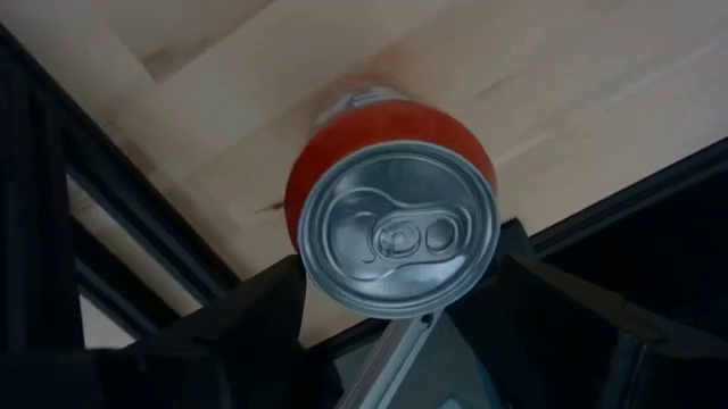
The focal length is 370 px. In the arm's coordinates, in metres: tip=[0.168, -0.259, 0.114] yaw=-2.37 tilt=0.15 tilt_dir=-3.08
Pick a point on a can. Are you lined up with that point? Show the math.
Can: at (390, 205)
Where the gripper would land: (400, 272)
Gap right in the image ≈ -0.004 m
Gap up in the image ≈ 0.023 m
Image right, in the arm's axes = (cos(yaw), sin(yaw)) = (cos(-2.37), sin(-2.37)) = (-0.717, -0.697)
Image up, in the arm's axes = (-sin(yaw), cos(yaw)) = (0.697, -0.717)
Move = gap right × image right + gap up × image up = -0.004 × (-0.717, -0.697) + 0.023 × (0.697, -0.717) = (0.019, -0.014) m
New position = tip + move = (0.168, -0.259) + (0.019, -0.014) = (0.187, -0.273) m
Length of the move = √(0.019² + (-0.014)²) = 0.024 m
Lined up (within 0.02 m)? 0.024 ≥ 0.02, so no
